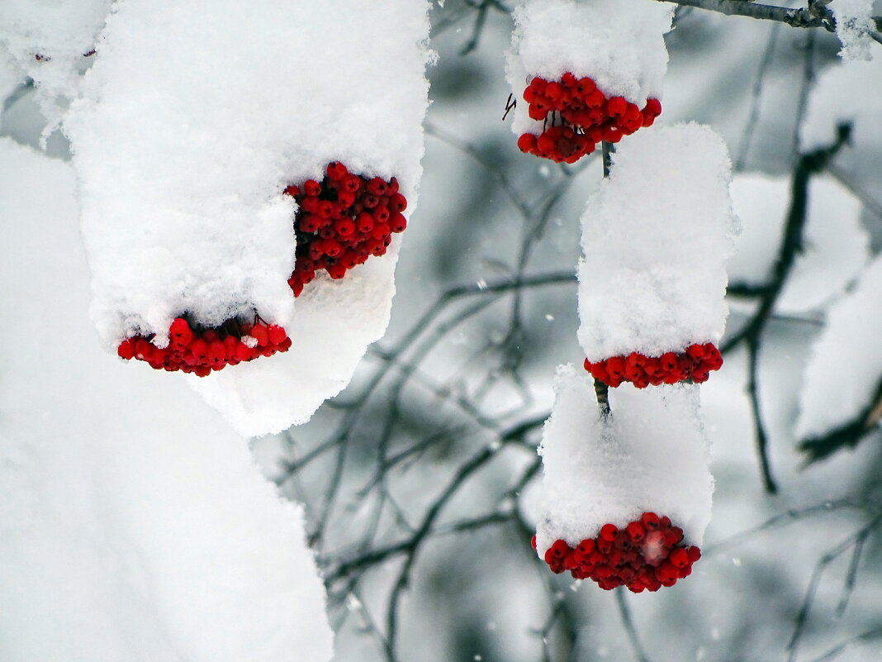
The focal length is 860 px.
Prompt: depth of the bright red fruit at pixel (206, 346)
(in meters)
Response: 0.498 m from the camera.

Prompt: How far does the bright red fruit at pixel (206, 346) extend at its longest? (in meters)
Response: I make the bright red fruit at pixel (206, 346) about 0.100 m.

